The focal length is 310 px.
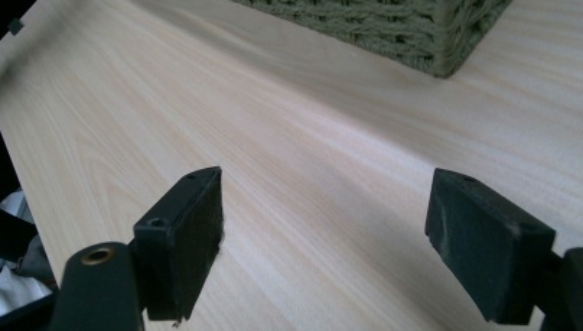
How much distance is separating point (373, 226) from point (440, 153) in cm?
4.7

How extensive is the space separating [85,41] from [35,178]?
0.172 m

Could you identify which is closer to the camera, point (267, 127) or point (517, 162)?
point (517, 162)

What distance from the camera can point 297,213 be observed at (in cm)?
16.7

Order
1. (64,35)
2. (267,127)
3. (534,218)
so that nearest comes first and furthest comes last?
(534,218) < (267,127) < (64,35)

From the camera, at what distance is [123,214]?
0.223 metres

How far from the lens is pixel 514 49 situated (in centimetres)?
15.2

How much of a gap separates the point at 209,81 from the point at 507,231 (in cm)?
21.9

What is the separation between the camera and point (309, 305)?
0.481 ft

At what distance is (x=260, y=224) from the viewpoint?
0.174 metres

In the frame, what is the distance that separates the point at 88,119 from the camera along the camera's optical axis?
293 mm

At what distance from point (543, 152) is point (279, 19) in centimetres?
18.7

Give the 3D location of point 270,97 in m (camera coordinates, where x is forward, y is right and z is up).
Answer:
(0.207, -0.014, 0.045)

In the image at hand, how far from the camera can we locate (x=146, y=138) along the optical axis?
0.245 meters

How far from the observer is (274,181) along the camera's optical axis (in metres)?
0.181

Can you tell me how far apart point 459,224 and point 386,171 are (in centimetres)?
7.5

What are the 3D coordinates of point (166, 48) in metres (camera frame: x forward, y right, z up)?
(0.283, -0.113, 0.106)

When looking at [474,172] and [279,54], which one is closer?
[474,172]

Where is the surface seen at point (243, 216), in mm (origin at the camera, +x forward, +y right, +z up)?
(181, -28, -29)

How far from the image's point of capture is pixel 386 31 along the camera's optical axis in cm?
16.1

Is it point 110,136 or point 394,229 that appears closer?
point 394,229

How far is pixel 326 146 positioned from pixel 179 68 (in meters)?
0.160

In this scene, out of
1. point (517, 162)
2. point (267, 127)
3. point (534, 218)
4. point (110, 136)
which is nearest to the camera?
point (534, 218)
